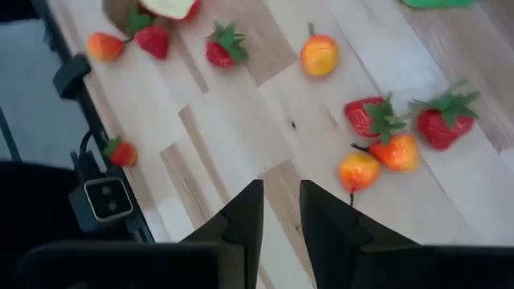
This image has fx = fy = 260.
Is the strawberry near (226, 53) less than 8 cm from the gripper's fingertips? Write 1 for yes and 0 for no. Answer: 0
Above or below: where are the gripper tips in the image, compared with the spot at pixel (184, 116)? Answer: below
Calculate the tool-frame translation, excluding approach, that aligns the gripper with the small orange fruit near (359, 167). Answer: right: 6.6 cm, down: 3.0 cm
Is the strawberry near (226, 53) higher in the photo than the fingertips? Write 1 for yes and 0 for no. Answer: 1
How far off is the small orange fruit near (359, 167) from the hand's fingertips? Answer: approx. 11.1 cm
